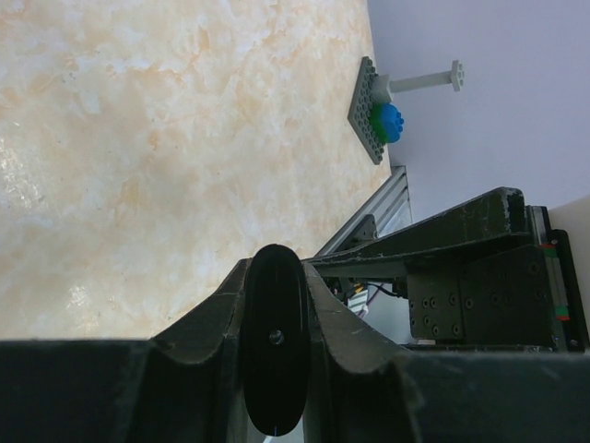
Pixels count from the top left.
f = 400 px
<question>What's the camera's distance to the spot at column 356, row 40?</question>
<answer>64.0 centimetres.</answer>
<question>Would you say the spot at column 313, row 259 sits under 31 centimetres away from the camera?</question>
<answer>Yes.</answer>
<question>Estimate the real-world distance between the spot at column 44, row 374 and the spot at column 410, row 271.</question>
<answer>21.5 centimetres.</answer>
